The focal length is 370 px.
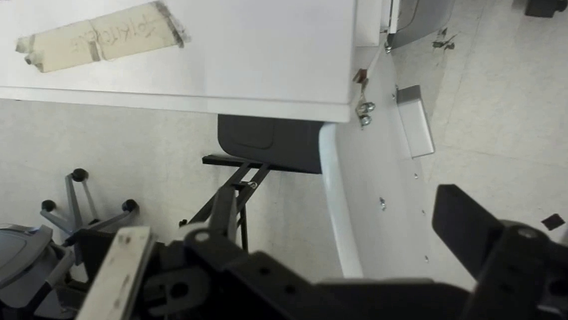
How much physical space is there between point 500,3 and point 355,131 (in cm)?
126.6

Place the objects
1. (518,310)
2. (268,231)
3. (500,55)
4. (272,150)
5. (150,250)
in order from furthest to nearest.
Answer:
(268,231)
(272,150)
(500,55)
(150,250)
(518,310)

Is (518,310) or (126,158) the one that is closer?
(518,310)

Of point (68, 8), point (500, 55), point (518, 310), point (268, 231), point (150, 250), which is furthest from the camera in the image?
point (268, 231)

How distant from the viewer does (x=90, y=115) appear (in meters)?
1.93

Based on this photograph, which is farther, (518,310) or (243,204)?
(243,204)

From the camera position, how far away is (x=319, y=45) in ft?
0.59

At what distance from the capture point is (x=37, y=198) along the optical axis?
7.569 ft

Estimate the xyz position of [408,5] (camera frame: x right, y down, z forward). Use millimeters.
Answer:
(229, -285, 683)

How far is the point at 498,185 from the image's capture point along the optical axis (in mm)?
1429

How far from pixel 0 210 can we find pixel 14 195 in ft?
0.78

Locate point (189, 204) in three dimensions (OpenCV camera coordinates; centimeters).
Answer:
(-51.2, 24.0, 195.8)

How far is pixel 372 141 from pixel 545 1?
1.16 m

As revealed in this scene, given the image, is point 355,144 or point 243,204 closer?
point 355,144

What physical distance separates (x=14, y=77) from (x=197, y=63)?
0.478ft

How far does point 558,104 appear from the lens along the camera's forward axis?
4.161 ft

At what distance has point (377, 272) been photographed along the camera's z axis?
230 mm

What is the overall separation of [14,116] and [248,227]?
154.4cm

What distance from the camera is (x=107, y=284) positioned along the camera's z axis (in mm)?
91

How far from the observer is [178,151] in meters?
1.84

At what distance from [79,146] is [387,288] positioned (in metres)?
2.28

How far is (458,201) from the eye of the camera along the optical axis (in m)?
0.14

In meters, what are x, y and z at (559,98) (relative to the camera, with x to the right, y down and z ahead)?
(0.920, -0.205, 1.262)
